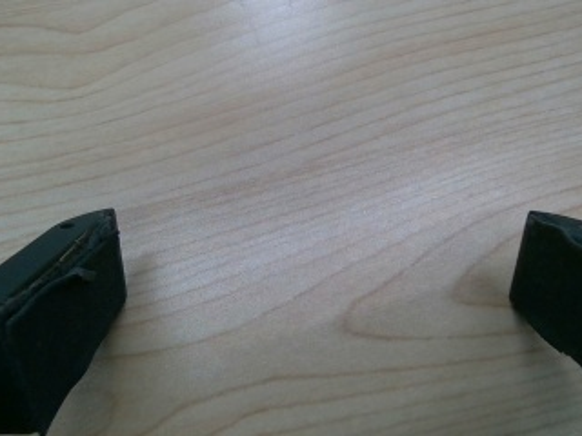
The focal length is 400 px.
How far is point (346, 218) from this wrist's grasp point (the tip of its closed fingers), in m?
0.01

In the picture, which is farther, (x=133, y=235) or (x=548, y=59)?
(x=548, y=59)

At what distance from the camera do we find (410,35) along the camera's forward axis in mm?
132

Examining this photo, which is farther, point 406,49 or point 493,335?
point 406,49

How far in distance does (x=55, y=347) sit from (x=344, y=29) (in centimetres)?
12.3

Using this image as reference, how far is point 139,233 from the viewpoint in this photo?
0.334 feet

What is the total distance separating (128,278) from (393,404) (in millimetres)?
69

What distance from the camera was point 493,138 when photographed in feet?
0.38

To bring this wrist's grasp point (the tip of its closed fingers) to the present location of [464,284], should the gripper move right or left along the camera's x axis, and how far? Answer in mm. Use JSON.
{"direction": "right", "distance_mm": 37}

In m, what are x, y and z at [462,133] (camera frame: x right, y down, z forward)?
(0.050, -0.025, 0.117)

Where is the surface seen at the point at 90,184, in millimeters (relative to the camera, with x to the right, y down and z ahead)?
(-56, -9, 107)

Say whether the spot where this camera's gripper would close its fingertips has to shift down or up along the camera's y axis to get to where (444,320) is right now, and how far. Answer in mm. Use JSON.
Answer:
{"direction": "down", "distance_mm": 23}

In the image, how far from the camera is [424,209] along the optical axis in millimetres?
107

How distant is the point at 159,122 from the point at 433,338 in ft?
0.31

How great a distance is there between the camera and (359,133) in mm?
116

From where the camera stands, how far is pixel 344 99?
0.12m

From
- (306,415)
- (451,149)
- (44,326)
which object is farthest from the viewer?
(451,149)

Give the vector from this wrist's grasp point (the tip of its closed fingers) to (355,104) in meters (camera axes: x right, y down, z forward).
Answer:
(0.014, -0.036, 0.008)

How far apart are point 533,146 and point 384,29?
60mm

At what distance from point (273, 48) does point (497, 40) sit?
7.4 centimetres

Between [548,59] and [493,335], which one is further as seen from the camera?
[548,59]

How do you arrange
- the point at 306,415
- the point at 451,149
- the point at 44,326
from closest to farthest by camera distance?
the point at 44,326 → the point at 306,415 → the point at 451,149

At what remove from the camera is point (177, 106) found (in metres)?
0.12

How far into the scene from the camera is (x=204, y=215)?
104mm

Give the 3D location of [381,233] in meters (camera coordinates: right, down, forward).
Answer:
(0.023, 0.004, 0.104)

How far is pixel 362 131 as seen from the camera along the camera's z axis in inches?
4.57

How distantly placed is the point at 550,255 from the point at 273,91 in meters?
0.09
